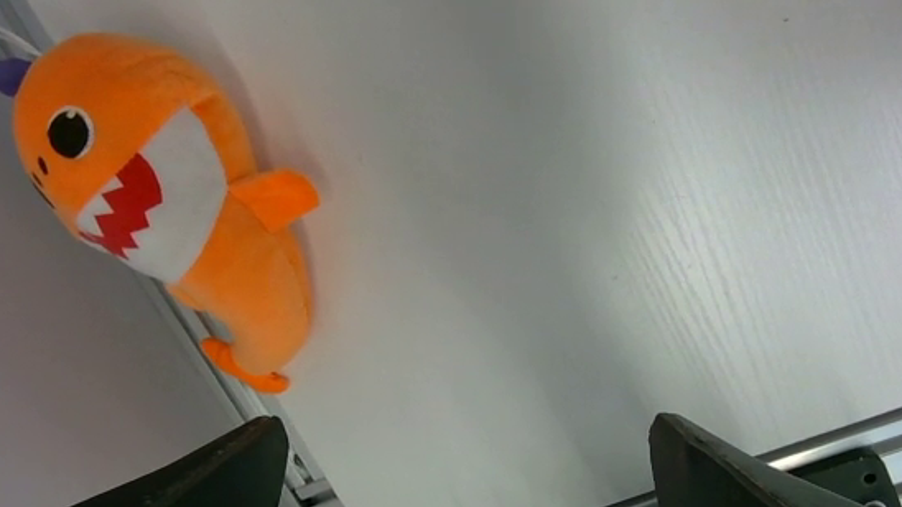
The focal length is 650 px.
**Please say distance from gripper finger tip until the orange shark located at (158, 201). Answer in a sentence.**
The orange shark located at (158, 201) is 9.0 in away.

